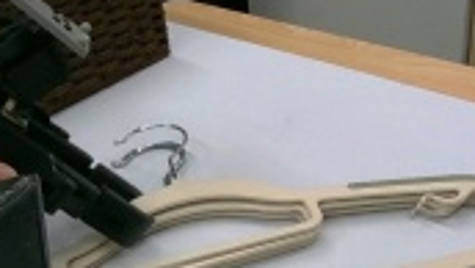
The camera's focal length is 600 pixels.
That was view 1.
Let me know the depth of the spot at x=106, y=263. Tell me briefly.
Depth: 14.2 inches.
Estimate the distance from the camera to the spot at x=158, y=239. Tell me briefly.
It's about 14.6 inches away.
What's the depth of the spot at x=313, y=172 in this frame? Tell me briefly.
Maybe 16.2 inches.
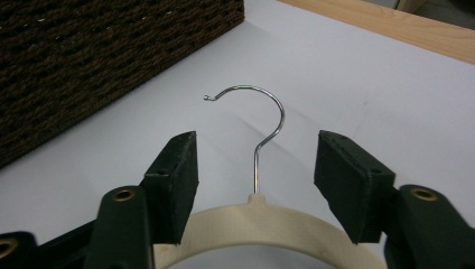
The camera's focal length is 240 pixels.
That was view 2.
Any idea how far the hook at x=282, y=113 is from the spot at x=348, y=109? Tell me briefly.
2.2 inches or so.
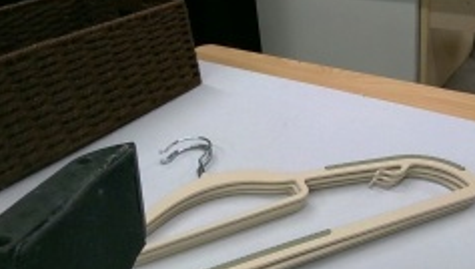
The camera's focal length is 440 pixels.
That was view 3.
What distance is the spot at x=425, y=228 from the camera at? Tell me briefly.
12.5 inches.
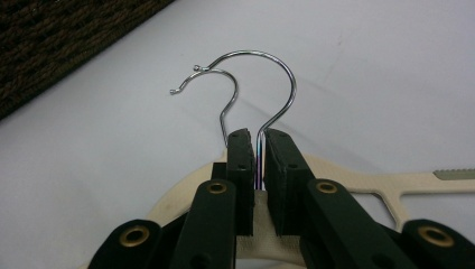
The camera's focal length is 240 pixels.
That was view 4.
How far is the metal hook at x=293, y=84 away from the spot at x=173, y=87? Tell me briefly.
Roughly 3.7 inches in a straight line.
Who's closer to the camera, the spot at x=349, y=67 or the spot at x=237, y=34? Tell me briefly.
The spot at x=349, y=67 is closer to the camera.
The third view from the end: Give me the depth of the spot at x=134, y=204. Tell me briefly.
Close to 2.5 inches.
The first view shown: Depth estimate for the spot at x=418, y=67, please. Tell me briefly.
Around 22.2 inches.
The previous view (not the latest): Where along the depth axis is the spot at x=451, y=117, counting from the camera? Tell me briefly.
Its depth is about 17.2 inches.
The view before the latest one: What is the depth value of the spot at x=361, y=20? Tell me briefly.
The depth is 61.9 inches.
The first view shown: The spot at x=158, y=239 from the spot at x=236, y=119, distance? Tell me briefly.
Straight line: 5.7 inches.
